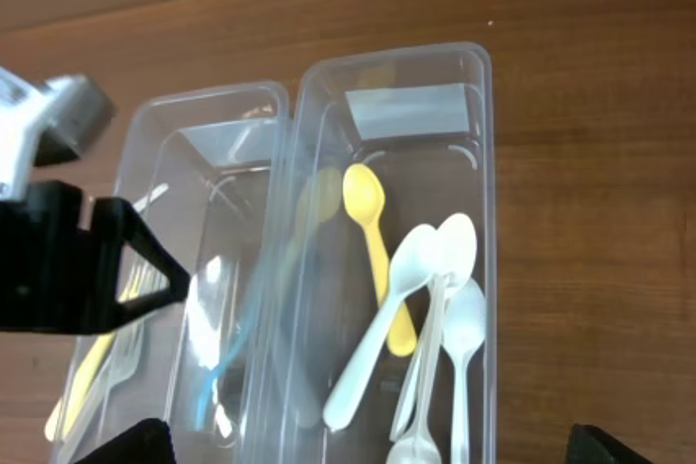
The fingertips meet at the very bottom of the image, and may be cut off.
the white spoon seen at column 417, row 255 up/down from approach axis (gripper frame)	9.0 cm down
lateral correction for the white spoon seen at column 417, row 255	right
